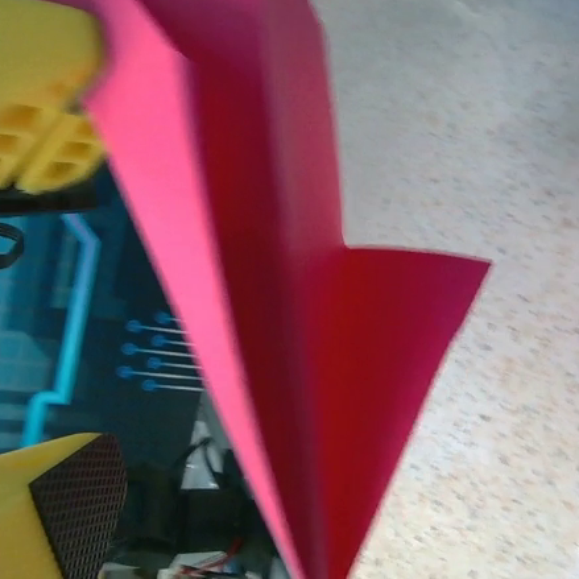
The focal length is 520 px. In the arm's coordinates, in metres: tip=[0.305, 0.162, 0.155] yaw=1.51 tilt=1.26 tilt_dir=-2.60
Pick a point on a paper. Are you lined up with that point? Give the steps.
Paper: at (321, 338)
Where the gripper would land if lowered vertically: right of the image
Error right in the image ≈ -0.021 m
Error up in the image ≈ 0.029 m
Image right, in the arm's axes = (cos(yaw), sin(yaw)) = (cos(1.51), sin(1.51)) = (0.061, 0.998)
Image up, in the arm's axes = (-sin(yaw), cos(yaw)) = (-0.998, 0.061)
Move = error right · image right + error up · image up = -0.021 · (0.061, 0.998) + 0.029 · (-0.998, 0.061) = (-0.030, -0.019) m
Target = tip + move = (0.305, 0.162) + (-0.030, -0.019) = (0.275, 0.143) m
Distance to move = √((-0.030)² + (-0.019)²) = 0.036 m
Lined up (within 0.02 m)? 0.036 ≥ 0.02, so no
